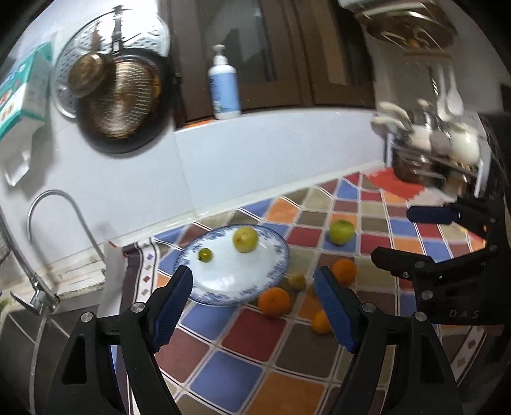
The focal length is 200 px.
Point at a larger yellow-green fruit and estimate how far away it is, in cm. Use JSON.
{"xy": [245, 238], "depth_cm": 35.4}
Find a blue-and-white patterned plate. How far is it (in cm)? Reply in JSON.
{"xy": [235, 277], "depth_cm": 32.2}
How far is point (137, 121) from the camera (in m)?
0.28
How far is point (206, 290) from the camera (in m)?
0.30
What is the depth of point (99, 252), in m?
0.30
